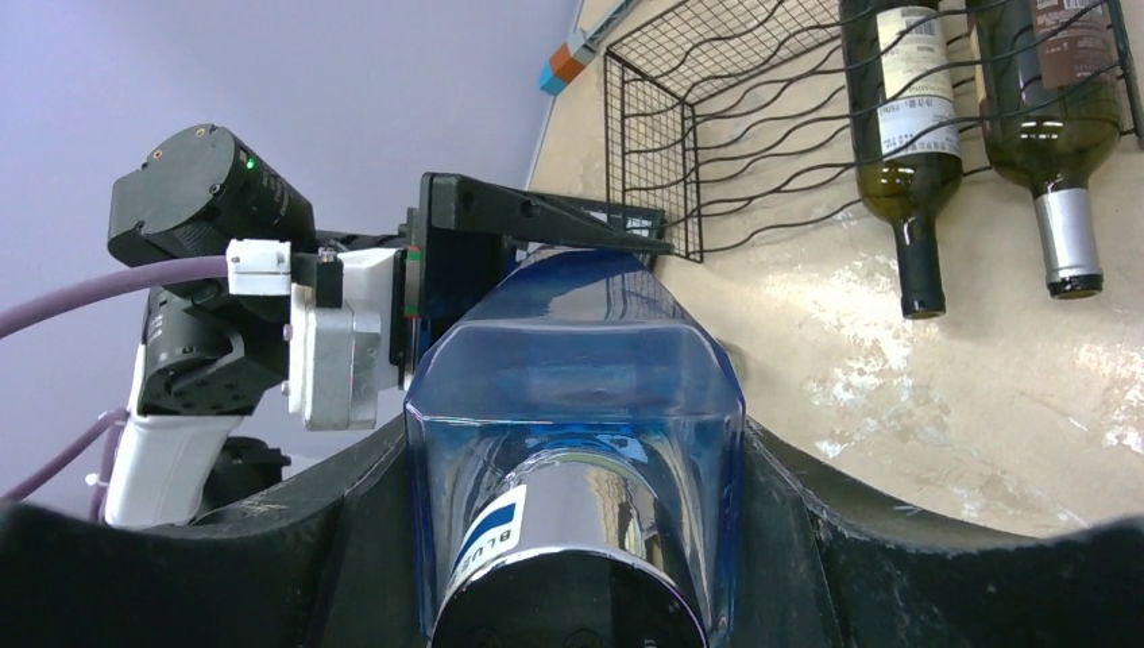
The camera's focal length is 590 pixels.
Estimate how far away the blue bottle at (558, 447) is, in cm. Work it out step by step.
True size: about 5.9 cm
Edges: (410, 447), (742, 449)
Size in pixels = sqrt((742 - 410)^2 + (449 - 447)^2) = 332 px
Distance = focal length * true size / size in pixels = 590 * 5.9 / 332 = 10.5 cm
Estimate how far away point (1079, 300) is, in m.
0.415
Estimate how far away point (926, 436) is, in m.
0.473
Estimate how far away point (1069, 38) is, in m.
0.376
